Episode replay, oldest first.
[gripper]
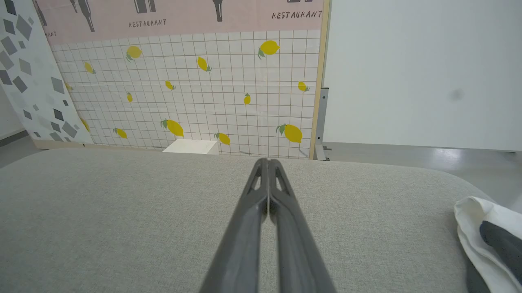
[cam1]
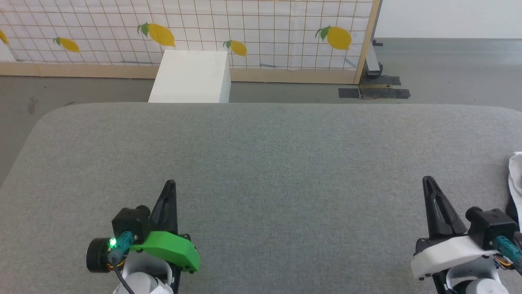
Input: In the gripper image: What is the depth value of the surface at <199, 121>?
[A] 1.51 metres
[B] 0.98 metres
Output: [B]
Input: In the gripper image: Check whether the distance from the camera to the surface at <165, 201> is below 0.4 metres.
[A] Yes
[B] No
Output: [A]
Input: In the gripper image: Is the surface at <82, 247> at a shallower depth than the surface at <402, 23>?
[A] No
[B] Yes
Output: [B]
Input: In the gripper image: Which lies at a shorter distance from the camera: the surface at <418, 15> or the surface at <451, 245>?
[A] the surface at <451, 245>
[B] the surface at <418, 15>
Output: [A]
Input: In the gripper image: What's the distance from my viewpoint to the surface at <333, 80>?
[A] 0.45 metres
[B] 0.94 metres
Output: [B]
